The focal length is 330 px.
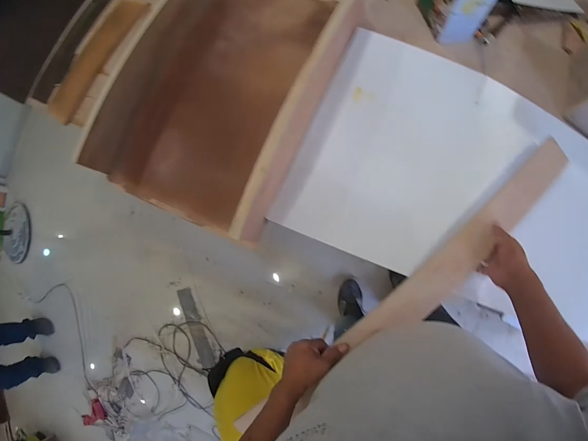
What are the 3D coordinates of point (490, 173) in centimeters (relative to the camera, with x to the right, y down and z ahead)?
(41.2, -10.4, 58.9)

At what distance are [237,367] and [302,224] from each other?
0.693m

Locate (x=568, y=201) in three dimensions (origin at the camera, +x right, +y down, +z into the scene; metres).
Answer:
(0.581, -0.044, 0.510)

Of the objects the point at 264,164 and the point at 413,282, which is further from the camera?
the point at 413,282

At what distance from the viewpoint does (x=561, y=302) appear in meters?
0.532

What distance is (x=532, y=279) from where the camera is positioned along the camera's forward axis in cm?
42.6

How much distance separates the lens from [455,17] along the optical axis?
1.758ft

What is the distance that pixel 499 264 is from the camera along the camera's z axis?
0.496m

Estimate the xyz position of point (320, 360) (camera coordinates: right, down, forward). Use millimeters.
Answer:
(39, 242, 521)

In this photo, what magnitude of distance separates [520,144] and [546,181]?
0.110m

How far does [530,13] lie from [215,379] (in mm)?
1601

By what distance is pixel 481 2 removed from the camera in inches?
18.40

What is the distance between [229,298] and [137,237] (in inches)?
21.97

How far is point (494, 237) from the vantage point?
523mm

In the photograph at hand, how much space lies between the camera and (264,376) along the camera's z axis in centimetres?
95.5

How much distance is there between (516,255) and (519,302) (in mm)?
87

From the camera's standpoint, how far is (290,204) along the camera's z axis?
0.630m

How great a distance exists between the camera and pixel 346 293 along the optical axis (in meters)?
1.326

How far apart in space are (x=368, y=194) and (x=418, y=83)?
0.907 feet

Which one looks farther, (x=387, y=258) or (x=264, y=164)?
(x=387, y=258)
